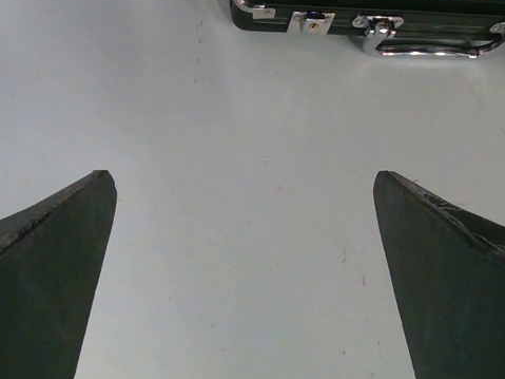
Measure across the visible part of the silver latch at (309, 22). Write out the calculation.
Actual size ~ 2.8 cm
Opposite edges: (289, 22), (331, 24)
Apparent size = sqrt((331 - 289)**2 + (24 - 22)**2) = 42 px
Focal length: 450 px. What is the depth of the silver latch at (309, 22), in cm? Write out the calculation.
Depth = focal length * actual size / apparent size = 450 * 2.8 / 42 = 30.0 cm
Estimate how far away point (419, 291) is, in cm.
11.1
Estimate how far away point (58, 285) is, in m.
0.106
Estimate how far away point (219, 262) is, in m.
0.266
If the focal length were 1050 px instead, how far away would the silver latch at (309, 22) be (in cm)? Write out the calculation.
Depth = focal length * actual size / apparent size = 1050 * 2.8 / 42 = 70.0 cm
